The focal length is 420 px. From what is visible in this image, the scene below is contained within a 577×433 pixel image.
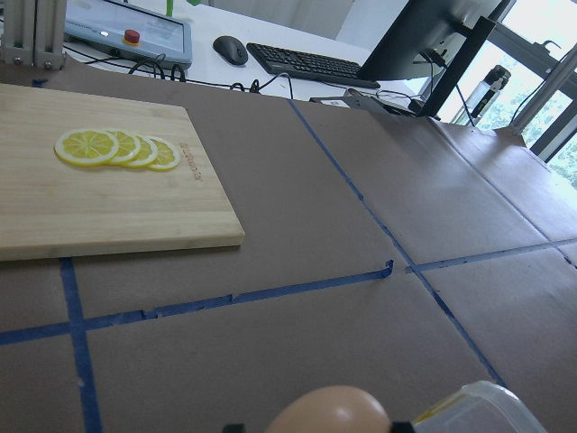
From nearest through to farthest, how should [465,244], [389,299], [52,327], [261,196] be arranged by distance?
[52,327]
[389,299]
[261,196]
[465,244]

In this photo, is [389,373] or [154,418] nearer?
[154,418]

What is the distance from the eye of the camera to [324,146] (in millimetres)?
692

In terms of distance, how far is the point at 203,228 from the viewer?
419 mm

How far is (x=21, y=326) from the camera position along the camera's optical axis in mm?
298

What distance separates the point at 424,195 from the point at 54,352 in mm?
589

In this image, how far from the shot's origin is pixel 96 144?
1.411 ft

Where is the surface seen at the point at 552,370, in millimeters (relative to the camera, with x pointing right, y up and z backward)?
(320, -184, -508)

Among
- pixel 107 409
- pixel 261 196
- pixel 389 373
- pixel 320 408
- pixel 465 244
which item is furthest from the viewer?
pixel 465 244

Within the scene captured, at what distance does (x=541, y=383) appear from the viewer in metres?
0.482

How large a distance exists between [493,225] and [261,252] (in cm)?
48.2

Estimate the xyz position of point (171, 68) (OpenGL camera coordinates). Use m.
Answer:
(-0.242, 0.310, -0.865)

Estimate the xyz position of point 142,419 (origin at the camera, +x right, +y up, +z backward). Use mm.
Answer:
(-100, -138, -286)

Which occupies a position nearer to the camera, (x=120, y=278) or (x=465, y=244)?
(x=120, y=278)

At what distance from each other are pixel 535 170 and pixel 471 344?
78.6 centimetres

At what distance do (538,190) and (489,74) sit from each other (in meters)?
0.427

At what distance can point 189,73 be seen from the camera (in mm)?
899

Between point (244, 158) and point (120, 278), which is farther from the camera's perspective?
point (244, 158)

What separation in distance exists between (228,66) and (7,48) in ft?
1.885

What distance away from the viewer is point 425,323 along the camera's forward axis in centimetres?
47.6

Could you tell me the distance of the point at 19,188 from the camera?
1.184 feet

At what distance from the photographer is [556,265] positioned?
0.724 metres

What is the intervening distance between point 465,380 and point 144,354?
1.062 ft
